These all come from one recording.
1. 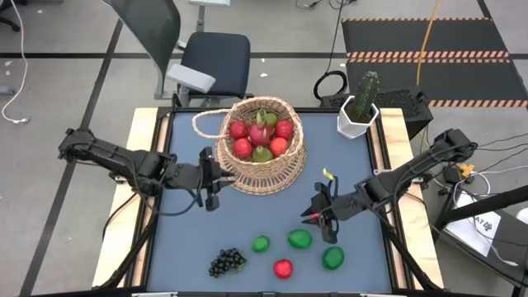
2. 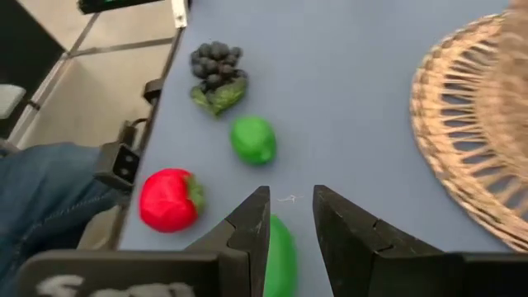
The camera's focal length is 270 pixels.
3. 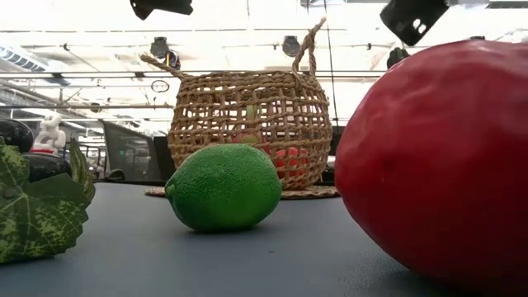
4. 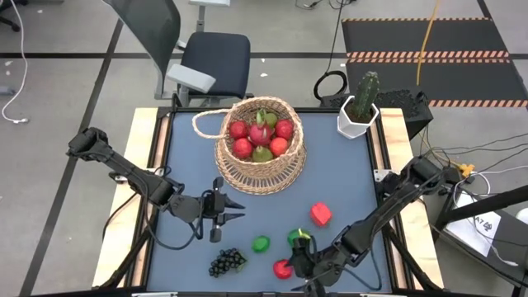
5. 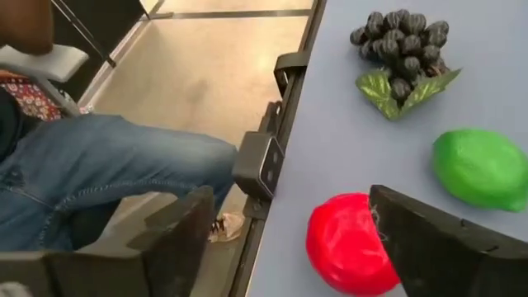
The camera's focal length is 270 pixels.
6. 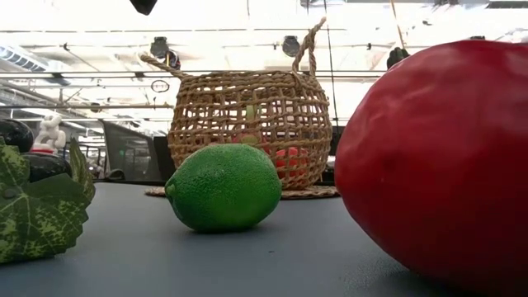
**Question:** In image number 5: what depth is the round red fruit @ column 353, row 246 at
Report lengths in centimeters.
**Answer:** Depth: 15.7 centimeters.

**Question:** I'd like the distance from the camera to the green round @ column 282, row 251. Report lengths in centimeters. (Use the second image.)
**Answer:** Looks like 21.6 centimeters.

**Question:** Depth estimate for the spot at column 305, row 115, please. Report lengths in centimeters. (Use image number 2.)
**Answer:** Estimated at 34.3 centimeters.

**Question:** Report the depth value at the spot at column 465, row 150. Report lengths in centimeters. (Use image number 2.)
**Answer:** Its depth is about 28.0 centimeters.

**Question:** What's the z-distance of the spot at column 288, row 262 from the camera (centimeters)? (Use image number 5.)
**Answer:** Roughly 21.6 centimeters from the viewpoint.

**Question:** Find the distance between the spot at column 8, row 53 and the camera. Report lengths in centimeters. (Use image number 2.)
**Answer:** Estimated at 172.3 centimeters.

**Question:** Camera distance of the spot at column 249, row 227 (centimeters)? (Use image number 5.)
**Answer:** The spot at column 249, row 227 sits about 24.1 centimeters away.

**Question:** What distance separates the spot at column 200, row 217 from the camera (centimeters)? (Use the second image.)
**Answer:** It's 30.0 centimeters away.

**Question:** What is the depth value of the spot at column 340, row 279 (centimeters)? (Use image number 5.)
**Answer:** Roughly 15.9 centimeters.

